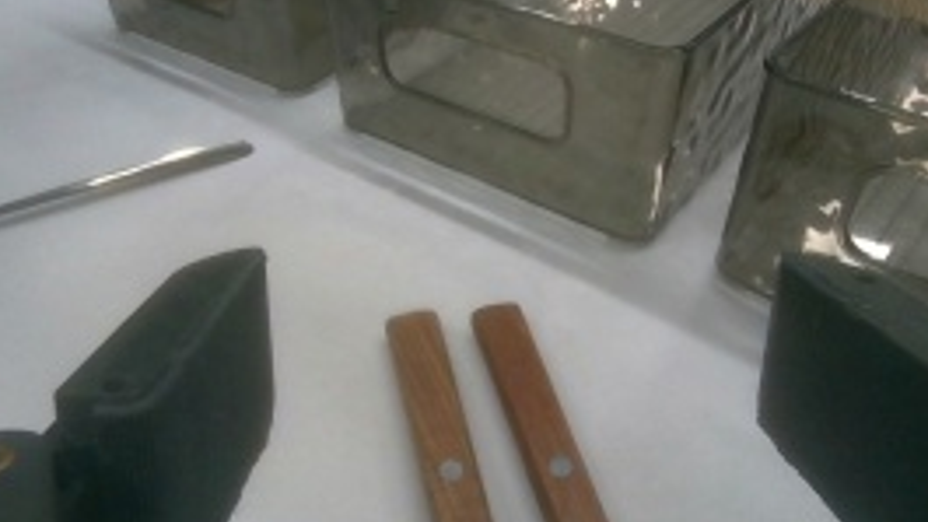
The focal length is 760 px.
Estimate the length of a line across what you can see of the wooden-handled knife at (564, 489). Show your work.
Real span ~ 1.4 cm
Opposite edges: (538, 500), (589, 479)
Apparent span = sqrt((589 - 538)**2 + (500 - 479)**2) = 55 px
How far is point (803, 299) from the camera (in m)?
0.092
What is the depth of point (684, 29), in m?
0.403
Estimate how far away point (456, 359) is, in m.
0.236
